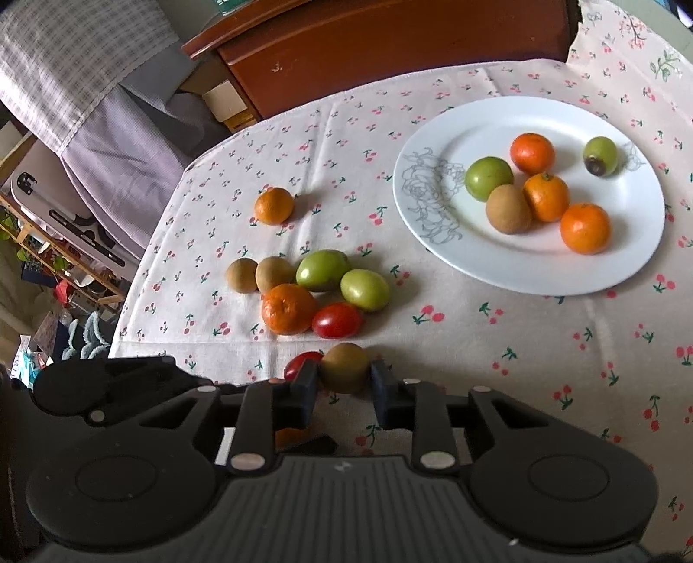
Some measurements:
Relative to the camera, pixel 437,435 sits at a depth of 0.07 meters.
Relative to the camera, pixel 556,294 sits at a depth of 0.14 meters.
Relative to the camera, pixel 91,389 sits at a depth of 0.12 meters.
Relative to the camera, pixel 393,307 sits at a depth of 0.19 meters.
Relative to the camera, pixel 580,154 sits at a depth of 0.18 meters.
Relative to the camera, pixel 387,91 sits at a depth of 0.32 meters.
